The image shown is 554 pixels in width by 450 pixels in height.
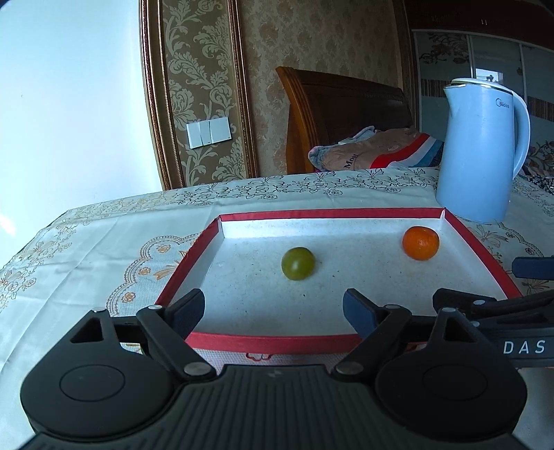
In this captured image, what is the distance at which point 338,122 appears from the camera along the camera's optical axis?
1.280 metres

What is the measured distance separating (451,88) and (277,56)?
98.6 cm

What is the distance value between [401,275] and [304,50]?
1335mm

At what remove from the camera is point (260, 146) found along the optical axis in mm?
1107

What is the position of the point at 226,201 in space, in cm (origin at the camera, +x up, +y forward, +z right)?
(5.3, 47.3, -8.7)

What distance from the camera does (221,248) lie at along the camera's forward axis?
32.2cm

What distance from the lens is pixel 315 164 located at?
43.88 inches

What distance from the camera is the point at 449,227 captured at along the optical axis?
0.932 ft

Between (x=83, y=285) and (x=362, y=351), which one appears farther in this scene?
(x=83, y=285)

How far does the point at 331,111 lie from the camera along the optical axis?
1.233 m

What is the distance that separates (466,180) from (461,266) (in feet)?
0.562

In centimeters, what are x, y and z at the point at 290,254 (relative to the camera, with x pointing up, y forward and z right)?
(-2.4, 25.3, 1.6)

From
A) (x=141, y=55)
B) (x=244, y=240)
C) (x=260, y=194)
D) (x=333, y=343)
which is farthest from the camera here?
(x=141, y=55)

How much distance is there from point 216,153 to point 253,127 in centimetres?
24.5

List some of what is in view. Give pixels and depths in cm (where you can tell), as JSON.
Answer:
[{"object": "lace-patterned tablecloth", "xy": [87, 249]}, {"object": "orange tangerine", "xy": [421, 243], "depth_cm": 24.7}, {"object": "light blue electric kettle", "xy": [481, 152], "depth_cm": 28.9}, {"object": "shallow red-rimmed tray", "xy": [270, 341], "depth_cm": 16.7}, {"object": "small green fruit", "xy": [298, 263], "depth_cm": 24.6}]

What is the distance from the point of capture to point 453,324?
0.075m

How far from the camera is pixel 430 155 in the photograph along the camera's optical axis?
4.497ft

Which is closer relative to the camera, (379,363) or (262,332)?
(379,363)
